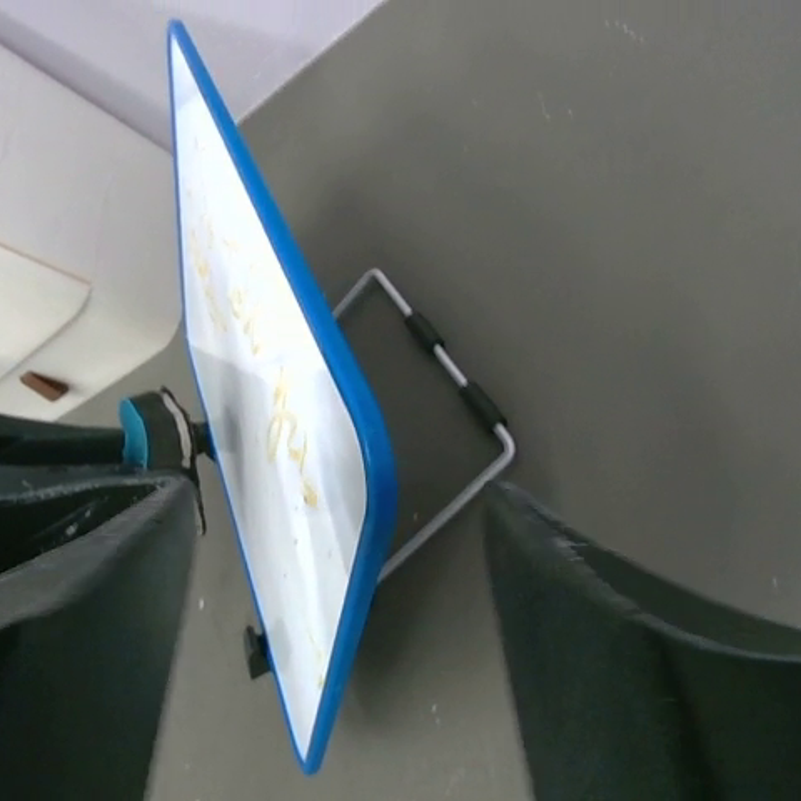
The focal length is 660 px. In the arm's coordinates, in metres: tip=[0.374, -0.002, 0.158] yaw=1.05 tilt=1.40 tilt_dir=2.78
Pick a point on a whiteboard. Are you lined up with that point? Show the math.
Whiteboard: pixel (254, 282)
Where the gripper would land if lowered straight down: (351, 498)
Gap right in the image ≈ -0.048 m
Gap up in the image ≈ 0.088 m
Image right, in the arm's axes = (cos(yaw), sin(yaw)) = (cos(1.05), sin(1.05)) = (0.498, 0.867)
Image up, in the arm's axes = (-sin(yaw), cos(yaw)) = (-0.867, 0.498)
Move = gap right × image right + gap up × image up = -0.048 × (0.498, 0.867) + 0.088 × (-0.867, 0.498) = (-0.100, 0.002) m
New position = tip + move = (0.374, -0.002) + (-0.100, 0.002) = (0.274, 0.000) m
Length of the move = √((-0.100)² + 0.002²) = 0.100 m
Lined up (within 0.02 m)? 0.100 ≥ 0.02, so no
